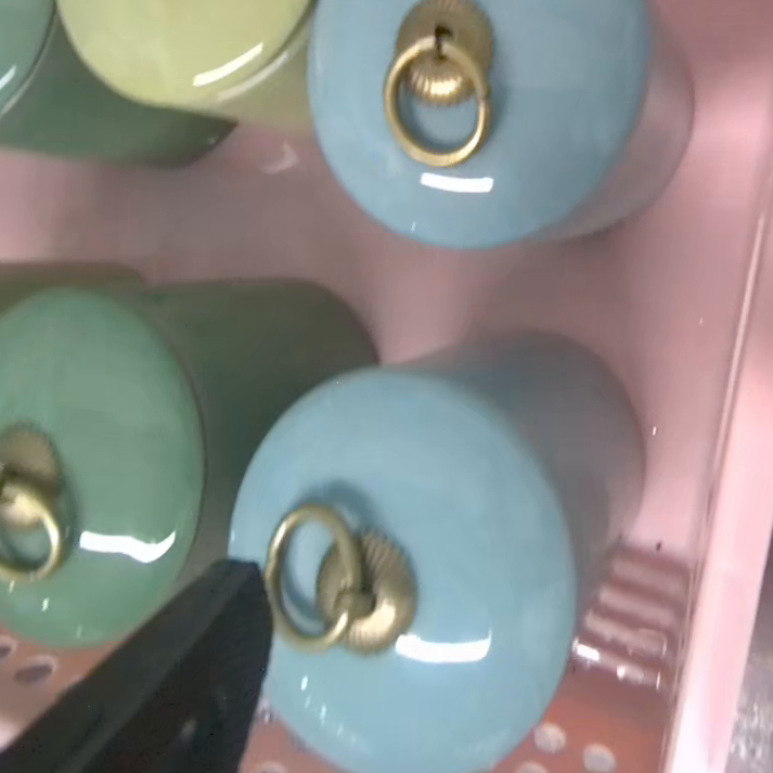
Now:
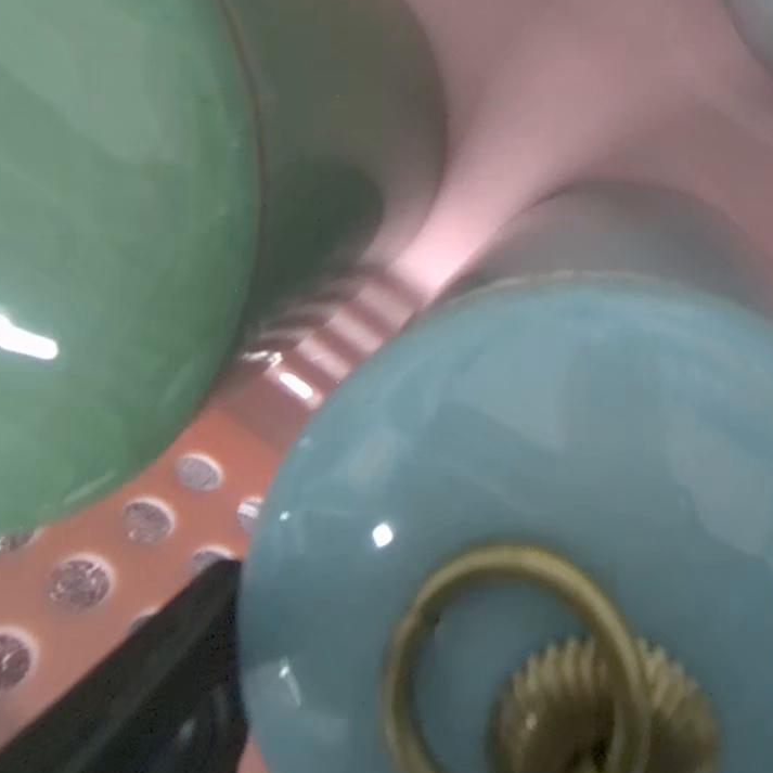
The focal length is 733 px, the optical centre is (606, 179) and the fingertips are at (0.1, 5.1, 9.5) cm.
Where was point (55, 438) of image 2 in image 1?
[134, 570]
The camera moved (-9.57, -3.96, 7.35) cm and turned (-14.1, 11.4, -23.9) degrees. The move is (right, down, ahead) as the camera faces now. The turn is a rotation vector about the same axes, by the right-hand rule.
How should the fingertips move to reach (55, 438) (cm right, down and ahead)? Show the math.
In image 1: (134, 570)
Lens distortion: small, but non-square pixels can throw off triangulation
Depth by eye ≈ 7.6 cm
Right of the camera ≈ -5.7 cm
Down from the camera ≈ 2.5 cm
From the fingertips = (right, down, depth) - fingertips = (-5.7, 2.5, 7.6) - (0.1, 5.1, 9.5) = (-5.8, -2.6, -1.9) cm
Between the fingers? no
